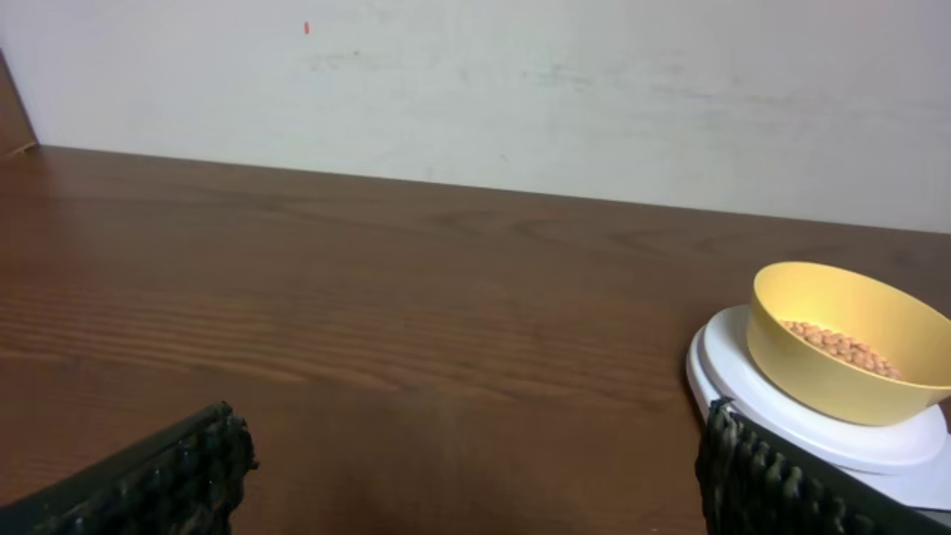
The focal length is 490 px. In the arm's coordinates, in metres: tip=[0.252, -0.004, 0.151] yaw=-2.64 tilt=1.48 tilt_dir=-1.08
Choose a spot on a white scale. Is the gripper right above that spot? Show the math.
White scale: at (893, 455)
Spot straight below the gripper: below the image
Gap right in the image ≈ 0.240 m
Gap up in the image ≈ 0.107 m
Image right, in the arm's axes = (cos(yaw), sin(yaw)) = (cos(-2.64), sin(-2.64)) = (-0.877, -0.481)
Image up, in the arm's axes = (-sin(yaw), cos(yaw)) = (0.481, -0.877)
Move = gap right × image right + gap up × image up = 0.240 × (-0.877, -0.481) + 0.107 × (0.481, -0.877) = (-0.159, -0.209) m
Target = tip + move = (0.252, -0.004) + (-0.159, -0.209) = (0.093, -0.213) m
Distance to move = √((-0.159)² + (-0.209)²) = 0.263 m
Lined up (within 0.02 m)? 0.263 ≥ 0.02, so no
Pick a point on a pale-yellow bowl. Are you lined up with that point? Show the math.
Pale-yellow bowl: at (826, 296)
Spot straight below the gripper: below the image
Gap right in the image ≈ 0.257 m
Gap up in the image ≈ 0.216 m
Image right, in the arm's axes = (cos(yaw), sin(yaw)) = (cos(-2.64), sin(-2.64)) = (-0.877, -0.481)
Image up, in the arm's axes = (-sin(yaw), cos(yaw)) = (0.481, -0.877)
Move = gap right × image right + gap up × image up = 0.257 × (-0.877, -0.481) + 0.216 × (0.481, -0.877) = (-0.121, -0.313) m
Target = tip + move = (0.252, -0.004) + (-0.121, -0.313) = (0.131, -0.317) m
Distance to move = √((-0.121)² + (-0.313)²) = 0.336 m
Lined up (within 0.02 m)? 0.336 ≥ 0.02, so no
